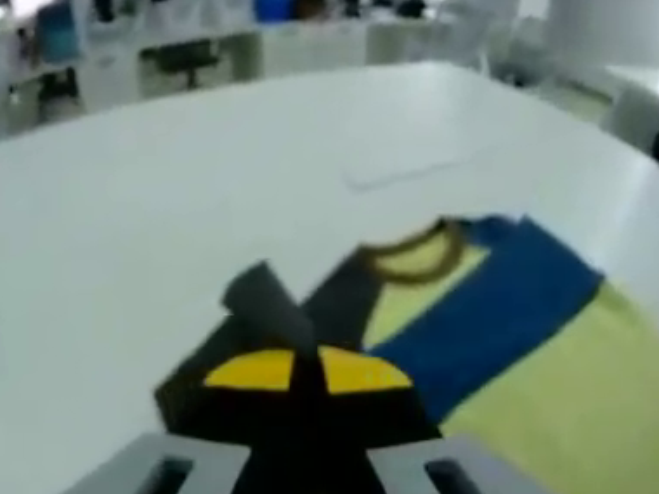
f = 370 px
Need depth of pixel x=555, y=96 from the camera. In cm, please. Its depth is about 338.5 cm.
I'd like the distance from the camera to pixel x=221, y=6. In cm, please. Roughly 189.0 cm.
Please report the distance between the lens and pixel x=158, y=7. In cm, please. It's roughly 167.7 cm from the lens.
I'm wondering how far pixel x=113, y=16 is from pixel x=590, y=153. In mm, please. ~6709 mm
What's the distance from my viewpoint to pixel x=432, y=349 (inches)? Maybe 12.0 in.
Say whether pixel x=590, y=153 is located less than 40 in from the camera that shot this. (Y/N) Y.
